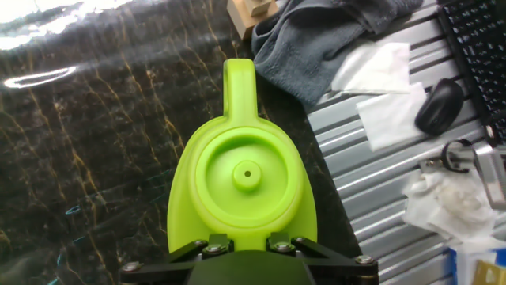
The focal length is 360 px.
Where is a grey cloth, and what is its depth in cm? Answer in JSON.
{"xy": [301, 38], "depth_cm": 56.2}
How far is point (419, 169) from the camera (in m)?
0.634
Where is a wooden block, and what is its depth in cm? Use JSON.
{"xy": [245, 22], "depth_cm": 54.0}
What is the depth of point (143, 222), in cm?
56.1
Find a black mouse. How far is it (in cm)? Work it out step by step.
Pixel: (441, 107)
Edges: (426, 132), (456, 83)
Size in the image = sqrt((456 - 426)^2 + (132 - 83)^2) = 57 px
True size ≈ 10.0 cm
Depth = focal length * true size / size in the image = 360 * 10.0 / 57 = 63.2 cm
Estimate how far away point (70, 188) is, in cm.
54.8
